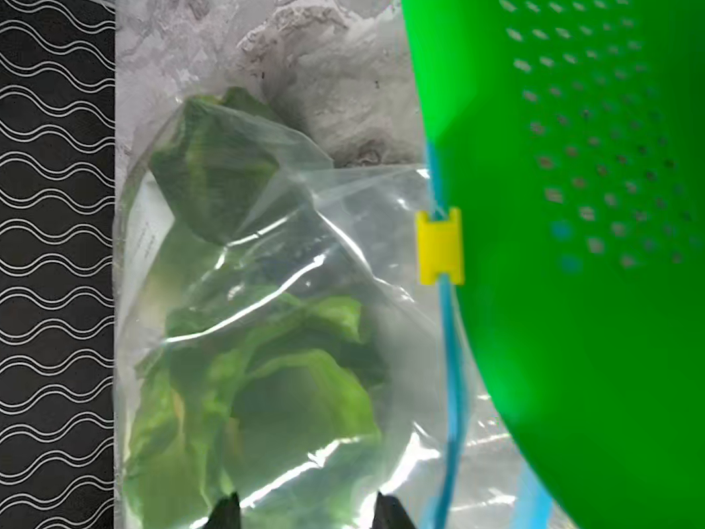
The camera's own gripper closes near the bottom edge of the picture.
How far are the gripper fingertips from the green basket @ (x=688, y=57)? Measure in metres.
0.161 m
